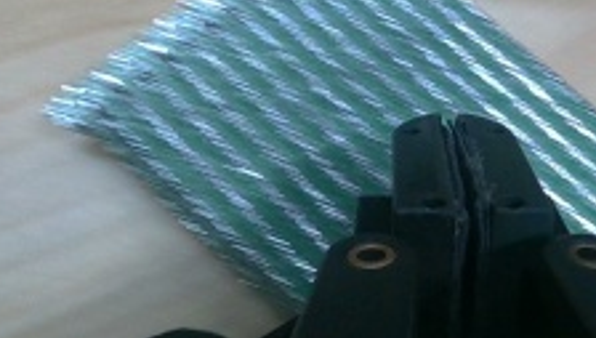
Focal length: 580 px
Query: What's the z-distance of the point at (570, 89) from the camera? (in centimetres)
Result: About 14 cm.
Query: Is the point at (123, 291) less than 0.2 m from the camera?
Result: yes
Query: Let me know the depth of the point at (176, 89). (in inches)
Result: 6 in from the camera.
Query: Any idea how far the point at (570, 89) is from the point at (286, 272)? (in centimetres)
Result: Somewhere around 9 cm.
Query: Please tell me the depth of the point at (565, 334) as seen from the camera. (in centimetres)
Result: That's 6 cm.
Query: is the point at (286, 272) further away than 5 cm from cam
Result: yes
